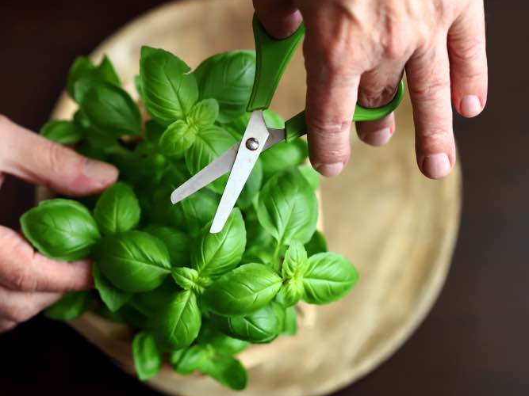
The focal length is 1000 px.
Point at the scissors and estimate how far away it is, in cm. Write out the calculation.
Position in the image: (258, 127)
Opposite edges: (175, 203), (304, 27)
Apparent size = √((304 − 175)² + (203 − 27)²) = 218 px
Real size ≈ 11.6 cm
Distance = focal length × real size / apparent size = 1000 × 11.6 / 218 = 53.2 cm
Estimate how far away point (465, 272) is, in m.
0.743
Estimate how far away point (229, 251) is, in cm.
52.7
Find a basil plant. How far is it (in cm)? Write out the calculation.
Position in the image: (175, 241)
Opposite edges: (106, 59), (244, 386)
Apparent size = √((244 − 106)² + (386 − 59)²) = 355 px
Real size ≈ 19.9 cm
Distance = focal length × real size / apparent size = 1000 × 19.9 / 355 = 56.1 cm
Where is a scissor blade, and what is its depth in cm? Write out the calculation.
Position in the image: (241, 167)
Opposite edges: (214, 232), (262, 113)
Apparent size = √((262 − 214)² + (232 − 113)²) = 128 px
Real size ≈ 6.9 cm
Distance = focal length × real size / apparent size = 1000 × 6.9 / 128 = 53.9 cm
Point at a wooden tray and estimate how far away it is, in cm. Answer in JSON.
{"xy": [352, 221], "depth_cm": 73.8}
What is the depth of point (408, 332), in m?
0.714
